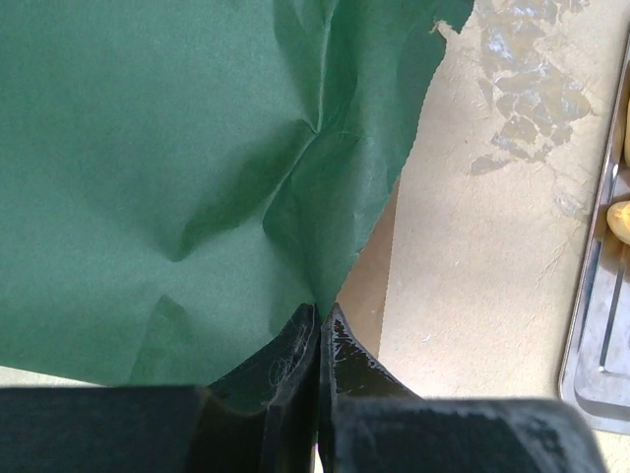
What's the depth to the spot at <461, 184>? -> 30.3 centimetres
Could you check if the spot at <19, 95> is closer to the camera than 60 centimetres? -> Yes
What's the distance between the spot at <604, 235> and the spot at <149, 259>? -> 33.6 centimetres
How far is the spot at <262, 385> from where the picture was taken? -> 7.8 centimetres
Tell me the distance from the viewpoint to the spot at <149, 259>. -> 27.8 centimetres
